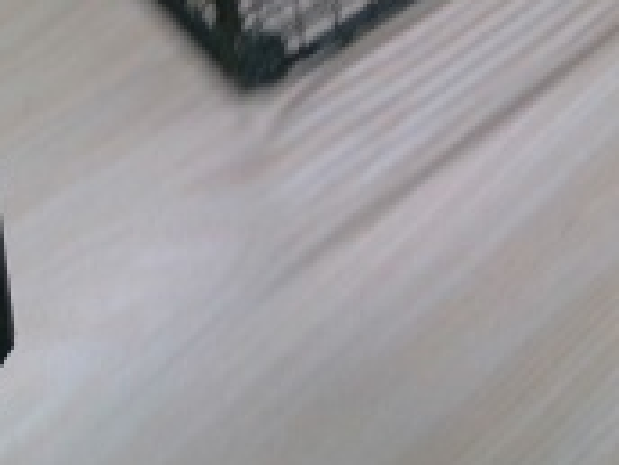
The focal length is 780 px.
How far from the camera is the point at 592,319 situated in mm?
195

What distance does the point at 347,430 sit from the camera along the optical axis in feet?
0.62

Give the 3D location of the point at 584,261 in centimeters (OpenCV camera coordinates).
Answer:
(7.1, 0.7, 20.2)

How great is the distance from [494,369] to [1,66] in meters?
0.18

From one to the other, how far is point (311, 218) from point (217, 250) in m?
0.03

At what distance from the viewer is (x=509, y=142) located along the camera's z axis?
0.22m

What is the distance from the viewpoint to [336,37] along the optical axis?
0.798 feet

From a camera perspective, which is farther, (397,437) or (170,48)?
(170,48)

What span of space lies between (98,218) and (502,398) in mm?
119

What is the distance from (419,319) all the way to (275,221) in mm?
48

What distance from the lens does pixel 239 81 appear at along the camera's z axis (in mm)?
240

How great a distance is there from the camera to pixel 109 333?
0.21 meters

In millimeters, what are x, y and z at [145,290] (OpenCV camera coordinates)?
(-44, 15, 212)

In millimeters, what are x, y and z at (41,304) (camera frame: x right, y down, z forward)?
(-72, 19, 213)

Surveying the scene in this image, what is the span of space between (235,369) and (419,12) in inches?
5.00

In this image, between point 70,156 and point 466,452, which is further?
point 70,156

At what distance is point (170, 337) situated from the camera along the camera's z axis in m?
0.20

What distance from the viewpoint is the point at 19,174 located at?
0.765ft

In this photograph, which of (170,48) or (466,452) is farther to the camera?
(170,48)

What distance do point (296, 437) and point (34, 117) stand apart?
130mm

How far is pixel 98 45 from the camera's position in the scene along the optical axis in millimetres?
254
